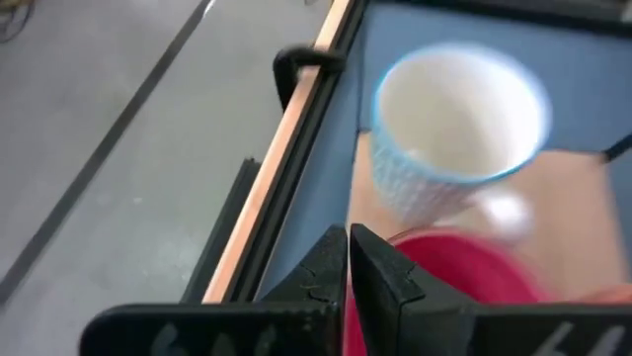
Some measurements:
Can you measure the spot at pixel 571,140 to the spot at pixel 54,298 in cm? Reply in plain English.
The distance is about 142.9 centimeters.

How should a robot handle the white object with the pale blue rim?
Grip it gently by its side or handle and keep it upright to avoid chipping or spilling.

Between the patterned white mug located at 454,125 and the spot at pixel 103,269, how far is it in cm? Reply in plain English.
It's about 128.2 centimeters.

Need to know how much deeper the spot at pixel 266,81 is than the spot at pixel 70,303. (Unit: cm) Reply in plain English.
Close to 31.0 centimeters.

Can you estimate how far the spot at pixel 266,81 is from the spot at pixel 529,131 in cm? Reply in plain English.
I'd say 132.7 centimeters.

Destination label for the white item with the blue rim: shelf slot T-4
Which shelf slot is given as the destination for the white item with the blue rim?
Shelf slot T-4

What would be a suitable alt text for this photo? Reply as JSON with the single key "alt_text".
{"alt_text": "A blurry close-up of a white mug with a light blue rim beside a pinkish-red object, with a dark gripper in the foreground"}

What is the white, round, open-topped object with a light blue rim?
A mug

